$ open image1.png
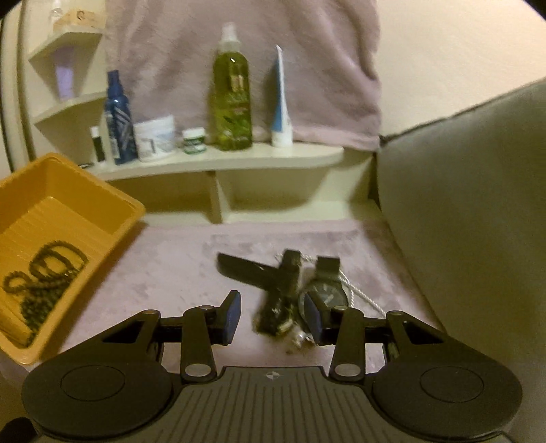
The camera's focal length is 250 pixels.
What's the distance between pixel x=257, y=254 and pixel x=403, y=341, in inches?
9 in
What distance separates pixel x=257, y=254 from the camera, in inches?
11 in
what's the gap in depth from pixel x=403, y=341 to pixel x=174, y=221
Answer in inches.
12 in
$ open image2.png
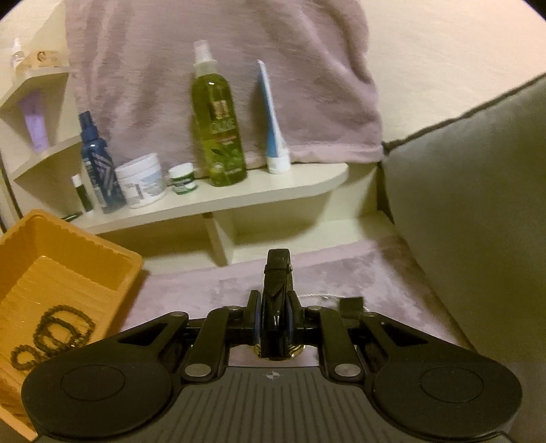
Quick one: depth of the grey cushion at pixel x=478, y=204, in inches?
6 in
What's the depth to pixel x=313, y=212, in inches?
15 in
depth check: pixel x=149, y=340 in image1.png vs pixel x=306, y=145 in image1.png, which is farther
Pixel x=306, y=145 in image1.png
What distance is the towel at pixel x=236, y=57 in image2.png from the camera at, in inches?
10 in
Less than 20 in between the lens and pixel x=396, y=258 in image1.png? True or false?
True
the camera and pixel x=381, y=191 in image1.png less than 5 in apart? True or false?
False
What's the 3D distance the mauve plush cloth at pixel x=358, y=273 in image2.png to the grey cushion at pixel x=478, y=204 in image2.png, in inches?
6 in
